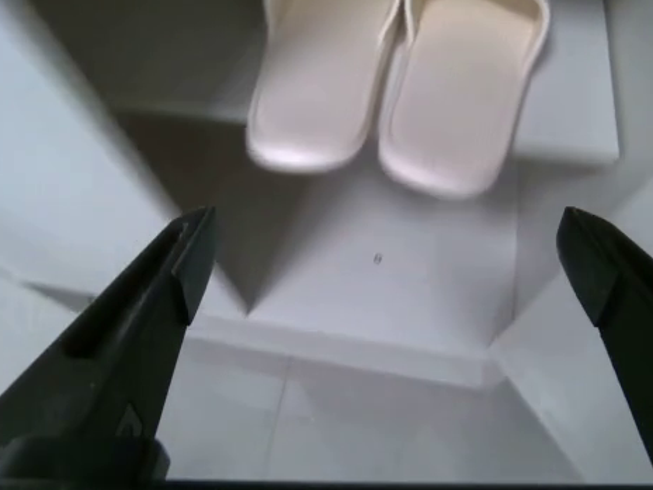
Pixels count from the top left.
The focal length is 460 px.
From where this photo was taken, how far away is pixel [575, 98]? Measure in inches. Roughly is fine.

Depth: 11 inches.

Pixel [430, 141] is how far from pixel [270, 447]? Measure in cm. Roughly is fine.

Close to 39 centimetres.

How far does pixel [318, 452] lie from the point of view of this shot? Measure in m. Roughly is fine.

Around 0.49 metres.

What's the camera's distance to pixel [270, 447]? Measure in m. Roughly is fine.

0.50 metres from the camera.

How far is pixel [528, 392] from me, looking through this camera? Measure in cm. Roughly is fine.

The camera is 38 centimetres from pixel [528, 392].

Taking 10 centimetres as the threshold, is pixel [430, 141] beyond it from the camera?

yes

